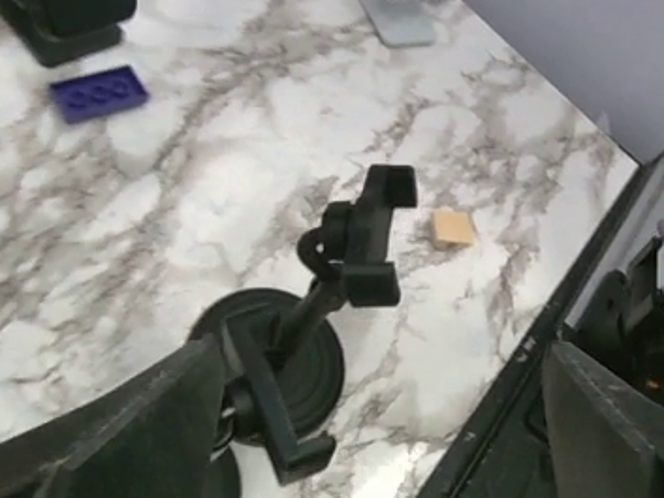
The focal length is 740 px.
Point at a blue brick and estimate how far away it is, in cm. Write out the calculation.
Position in the image: (104, 93)
Edges: (57, 104), (139, 84)
Size in pixels = sqrt((139 - 57)^2 + (104 - 84)^2) = 84 px
Real size: about 6.1 cm
Depth = focal length * real size / size in pixels = 740 * 6.1 / 84 = 53.7 cm
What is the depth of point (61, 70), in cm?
54.9
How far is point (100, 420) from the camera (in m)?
0.100
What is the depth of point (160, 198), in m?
0.539
